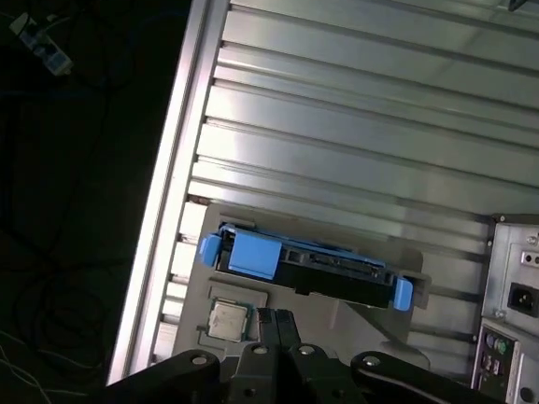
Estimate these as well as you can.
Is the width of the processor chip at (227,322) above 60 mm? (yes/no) no
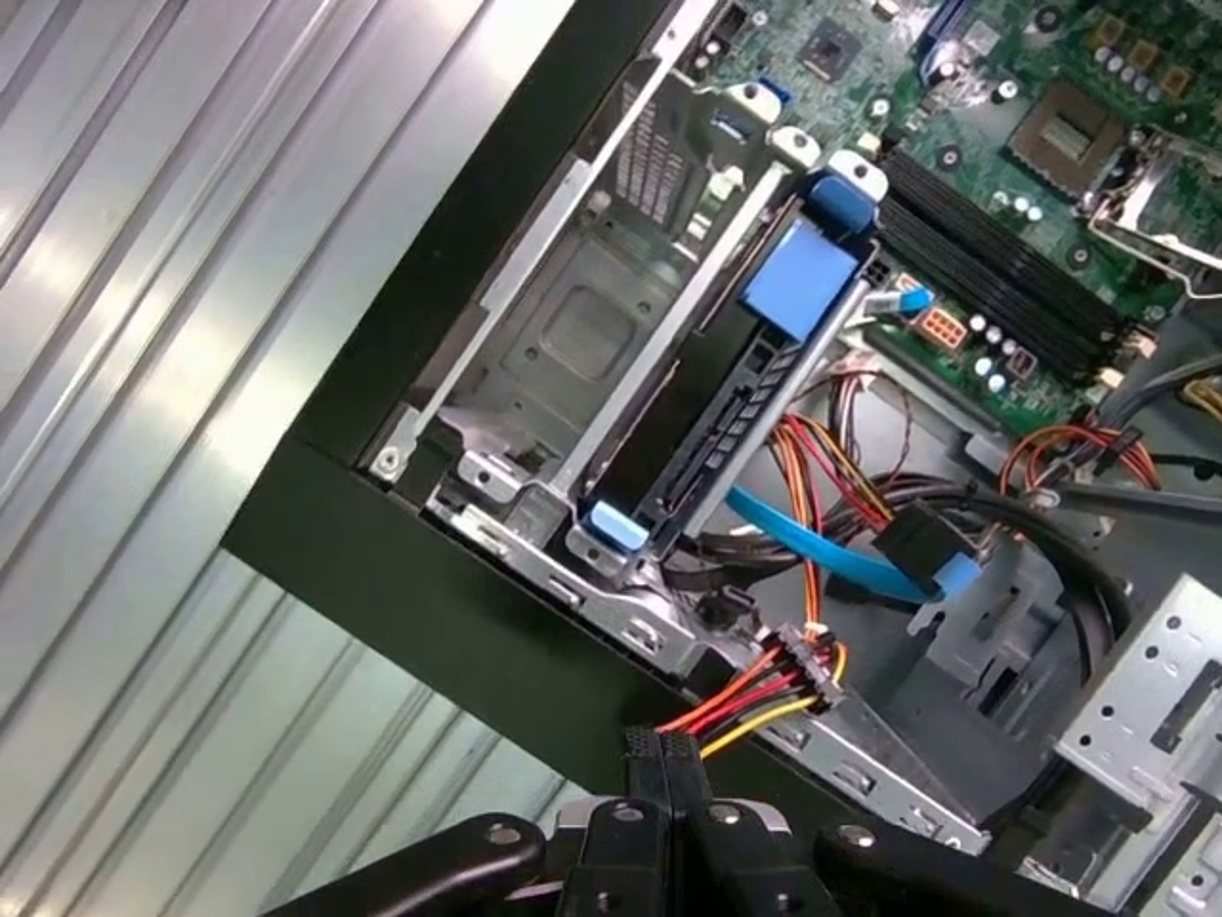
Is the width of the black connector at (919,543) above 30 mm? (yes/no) no
